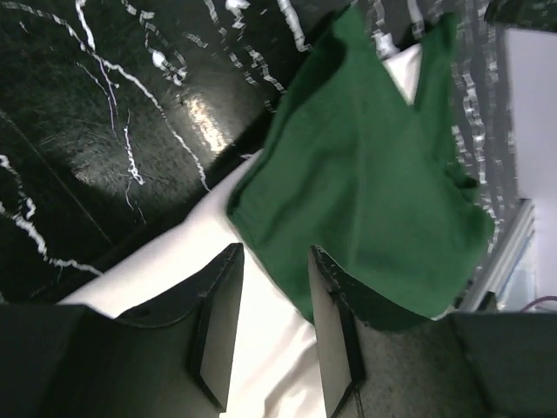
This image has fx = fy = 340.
Is the green t-shirt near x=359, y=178 located on the left relative to the gripper in this image? no
how far forward along the approach axis is the green t-shirt relative to the finger tips
I need it in cm. A rough figure will do. 8
you're the gripper. is the white cloth near x=275, y=380 less than 9 cm from your fingertips? no
